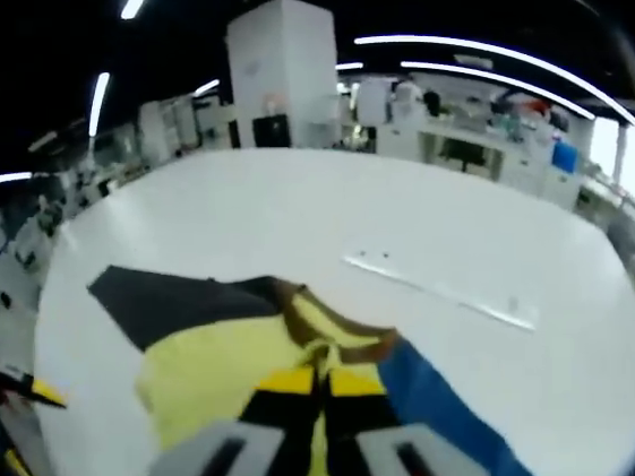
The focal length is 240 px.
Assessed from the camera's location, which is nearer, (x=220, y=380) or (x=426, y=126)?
(x=220, y=380)

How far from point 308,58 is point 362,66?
10.800 feet

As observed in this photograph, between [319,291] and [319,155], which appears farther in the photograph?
[319,155]

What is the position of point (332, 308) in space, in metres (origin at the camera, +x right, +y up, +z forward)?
(0.017, -0.081, 0.266)

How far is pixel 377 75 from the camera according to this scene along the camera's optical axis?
15.201ft

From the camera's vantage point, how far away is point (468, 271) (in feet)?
0.96

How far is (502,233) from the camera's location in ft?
1.22

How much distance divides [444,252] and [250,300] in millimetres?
292

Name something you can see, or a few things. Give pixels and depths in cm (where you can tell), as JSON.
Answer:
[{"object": "thin clear strip", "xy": [442, 294]}, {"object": "brown collar", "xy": [334, 331], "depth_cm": 22.4}, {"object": "white pillar", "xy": [283, 77], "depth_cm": 216.1}]

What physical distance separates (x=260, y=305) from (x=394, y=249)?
215 mm

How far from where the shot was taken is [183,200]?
0.65m

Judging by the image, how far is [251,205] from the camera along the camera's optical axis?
54.3 centimetres

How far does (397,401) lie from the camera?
0.517 feet

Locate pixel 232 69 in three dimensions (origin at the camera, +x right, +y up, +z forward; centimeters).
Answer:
(-109.1, 223.3, 238.7)

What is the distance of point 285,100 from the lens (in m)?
2.29

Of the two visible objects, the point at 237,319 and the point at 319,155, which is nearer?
the point at 237,319

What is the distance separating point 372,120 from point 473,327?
7.428 feet

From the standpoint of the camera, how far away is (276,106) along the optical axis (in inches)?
93.71
